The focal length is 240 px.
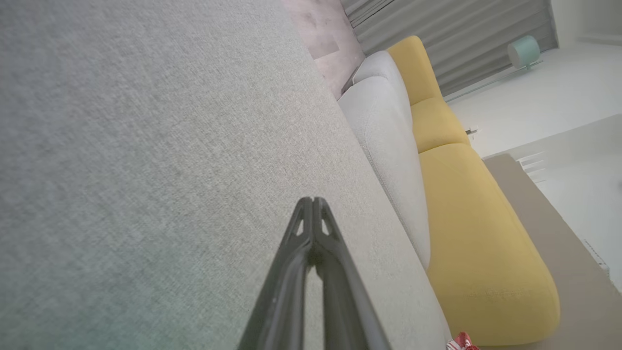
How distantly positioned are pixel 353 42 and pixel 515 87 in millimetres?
1825

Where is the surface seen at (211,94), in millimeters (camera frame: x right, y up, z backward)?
(-67, 62, -159)

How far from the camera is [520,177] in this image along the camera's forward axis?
1.414 metres

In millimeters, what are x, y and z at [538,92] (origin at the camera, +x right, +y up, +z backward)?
(2107, 858, -2089)

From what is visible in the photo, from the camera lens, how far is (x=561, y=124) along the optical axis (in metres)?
1.580

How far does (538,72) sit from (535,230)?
2.397m

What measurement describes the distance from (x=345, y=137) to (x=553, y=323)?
0.950 meters

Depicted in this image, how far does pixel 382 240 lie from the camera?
31.8cm

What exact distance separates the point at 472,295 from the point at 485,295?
1.42 inches

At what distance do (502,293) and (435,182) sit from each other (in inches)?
26.89

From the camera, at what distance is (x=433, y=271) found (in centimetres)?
84.4

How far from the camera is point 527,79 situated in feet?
7.868

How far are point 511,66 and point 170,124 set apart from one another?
409.8 cm

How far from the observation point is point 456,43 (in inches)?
115.52

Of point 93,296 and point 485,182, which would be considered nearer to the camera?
point 93,296

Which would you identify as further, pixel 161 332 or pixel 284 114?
pixel 284 114

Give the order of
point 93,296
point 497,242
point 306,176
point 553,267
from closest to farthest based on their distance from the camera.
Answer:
point 93,296, point 306,176, point 497,242, point 553,267

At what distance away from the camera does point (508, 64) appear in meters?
2.899

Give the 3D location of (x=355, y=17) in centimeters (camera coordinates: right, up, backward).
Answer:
(58.9, 221.6, -307.1)

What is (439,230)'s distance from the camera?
989mm

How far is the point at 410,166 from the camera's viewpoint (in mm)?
867

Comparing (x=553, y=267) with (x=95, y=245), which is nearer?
(x=95, y=245)

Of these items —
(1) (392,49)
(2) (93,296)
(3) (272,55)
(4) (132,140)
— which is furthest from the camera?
(1) (392,49)
